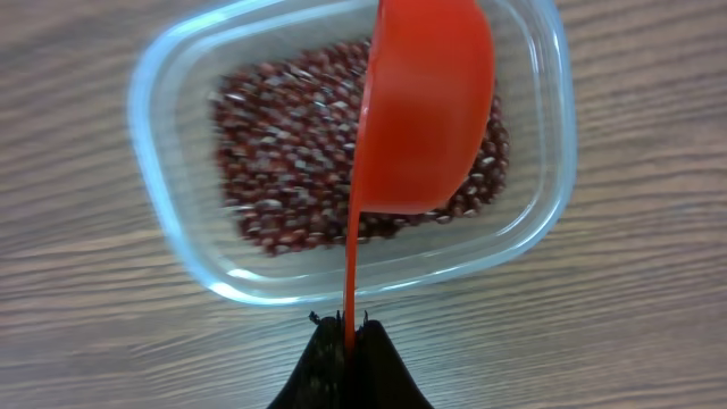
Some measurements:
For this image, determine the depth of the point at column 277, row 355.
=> 0.238 metres.
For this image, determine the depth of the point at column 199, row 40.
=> 0.194 metres.
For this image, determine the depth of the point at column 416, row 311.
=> 0.231 metres.
